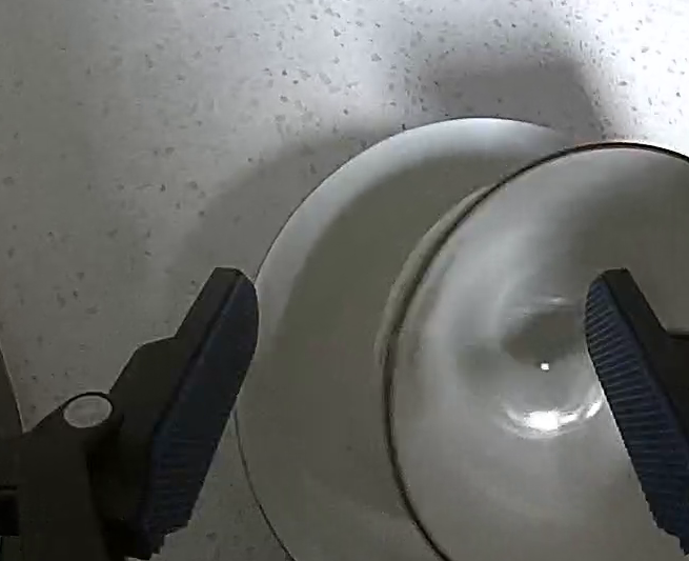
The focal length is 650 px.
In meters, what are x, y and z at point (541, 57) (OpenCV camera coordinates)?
(0.081, -0.090, 0.246)

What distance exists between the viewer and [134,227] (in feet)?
0.63

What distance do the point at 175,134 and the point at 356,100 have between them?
2.55 inches

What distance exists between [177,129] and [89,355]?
0.08 meters

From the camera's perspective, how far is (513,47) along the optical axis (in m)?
0.24

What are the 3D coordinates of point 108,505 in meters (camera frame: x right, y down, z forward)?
(-0.028, 0.028, 0.071)

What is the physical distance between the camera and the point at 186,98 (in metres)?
0.20

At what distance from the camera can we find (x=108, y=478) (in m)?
0.07

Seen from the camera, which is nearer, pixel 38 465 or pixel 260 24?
pixel 38 465

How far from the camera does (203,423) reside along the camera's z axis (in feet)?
0.30

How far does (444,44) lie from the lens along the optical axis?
23.5cm

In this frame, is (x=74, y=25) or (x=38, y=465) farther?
(x=74, y=25)

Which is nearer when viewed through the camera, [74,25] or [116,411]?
[116,411]

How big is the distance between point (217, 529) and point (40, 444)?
118 millimetres

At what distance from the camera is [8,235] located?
181 millimetres

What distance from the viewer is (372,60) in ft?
0.74

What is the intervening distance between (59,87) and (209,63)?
5.3 centimetres

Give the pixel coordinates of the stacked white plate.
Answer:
[325, 275]

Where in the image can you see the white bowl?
[578,380]
